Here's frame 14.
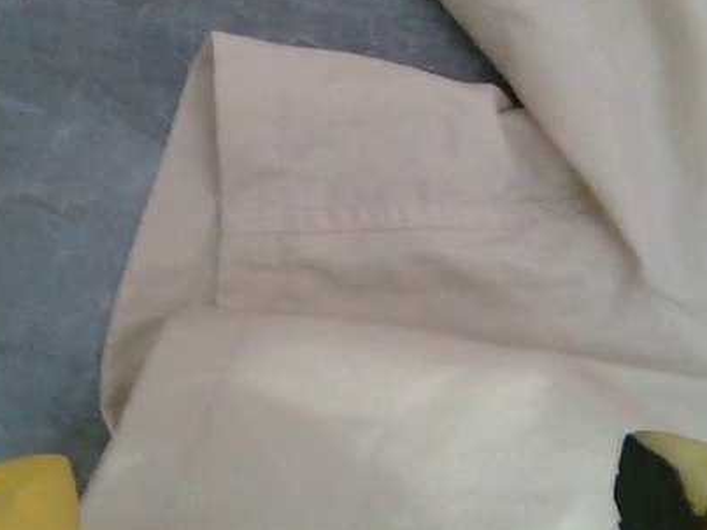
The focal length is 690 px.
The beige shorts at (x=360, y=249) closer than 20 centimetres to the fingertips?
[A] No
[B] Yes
B
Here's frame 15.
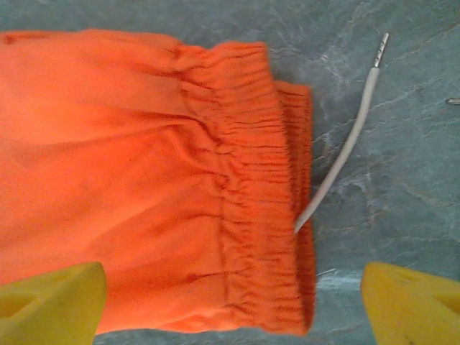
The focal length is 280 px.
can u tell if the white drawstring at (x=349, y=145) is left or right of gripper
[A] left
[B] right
B
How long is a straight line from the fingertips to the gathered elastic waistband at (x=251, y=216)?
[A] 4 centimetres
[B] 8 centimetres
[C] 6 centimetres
C
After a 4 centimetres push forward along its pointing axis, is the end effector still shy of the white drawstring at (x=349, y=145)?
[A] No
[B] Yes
B
